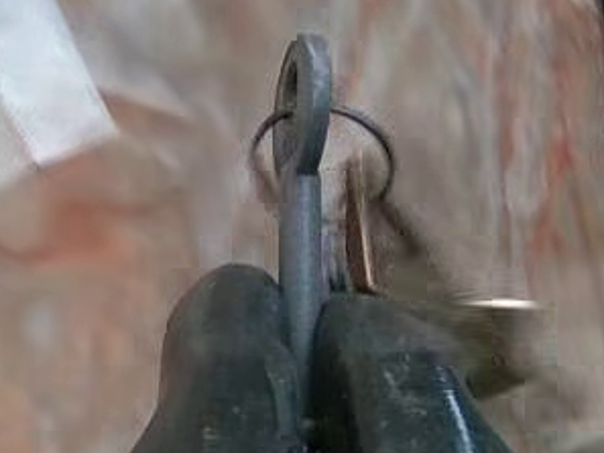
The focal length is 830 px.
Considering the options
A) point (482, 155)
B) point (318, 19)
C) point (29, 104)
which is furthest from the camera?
point (482, 155)

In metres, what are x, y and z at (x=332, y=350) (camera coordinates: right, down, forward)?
(0.003, 0.012, 0.079)

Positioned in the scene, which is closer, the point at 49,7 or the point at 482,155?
the point at 49,7

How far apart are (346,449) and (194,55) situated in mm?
217

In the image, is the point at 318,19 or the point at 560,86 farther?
the point at 560,86

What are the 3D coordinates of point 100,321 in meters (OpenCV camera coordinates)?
(-0.058, 0.027, 0.232)

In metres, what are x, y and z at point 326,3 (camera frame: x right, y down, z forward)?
(0.009, -0.090, 0.340)

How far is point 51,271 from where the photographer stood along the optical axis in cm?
21.7

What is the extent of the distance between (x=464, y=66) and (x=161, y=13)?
256 mm

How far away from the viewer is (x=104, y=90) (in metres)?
0.235

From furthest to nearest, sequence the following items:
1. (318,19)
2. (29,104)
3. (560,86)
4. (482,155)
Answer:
(560,86), (482,155), (318,19), (29,104)

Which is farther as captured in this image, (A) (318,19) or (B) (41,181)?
(A) (318,19)

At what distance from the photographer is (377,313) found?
0.084 metres

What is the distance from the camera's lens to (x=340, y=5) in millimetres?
350

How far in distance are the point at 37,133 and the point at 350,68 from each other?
0.174 m

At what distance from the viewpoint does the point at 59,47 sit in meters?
0.221

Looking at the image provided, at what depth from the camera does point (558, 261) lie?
63.1 cm

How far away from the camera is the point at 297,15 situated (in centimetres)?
32.2

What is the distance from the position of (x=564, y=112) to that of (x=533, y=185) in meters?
0.098

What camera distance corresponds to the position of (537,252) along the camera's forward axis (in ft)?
1.938

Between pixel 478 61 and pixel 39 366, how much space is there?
1.156 ft

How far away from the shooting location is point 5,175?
20.5 cm

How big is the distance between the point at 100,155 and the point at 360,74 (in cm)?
16.3
